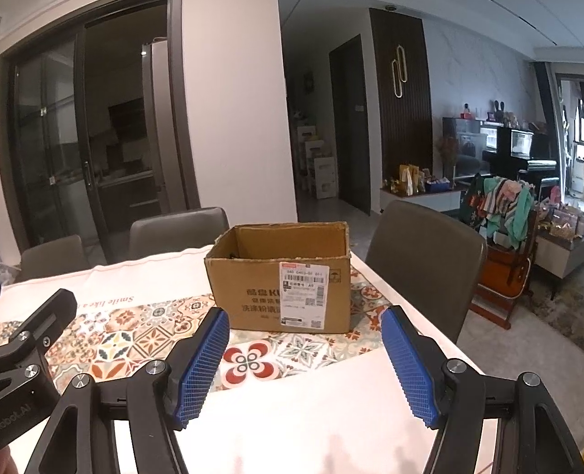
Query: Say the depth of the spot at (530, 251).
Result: Around 108 cm
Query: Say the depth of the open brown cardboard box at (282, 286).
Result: Around 43 cm
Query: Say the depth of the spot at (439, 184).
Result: Around 245 cm
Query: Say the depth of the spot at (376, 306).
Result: Around 51 cm
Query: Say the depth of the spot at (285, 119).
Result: Around 157 cm
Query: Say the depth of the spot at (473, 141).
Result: Around 268 cm
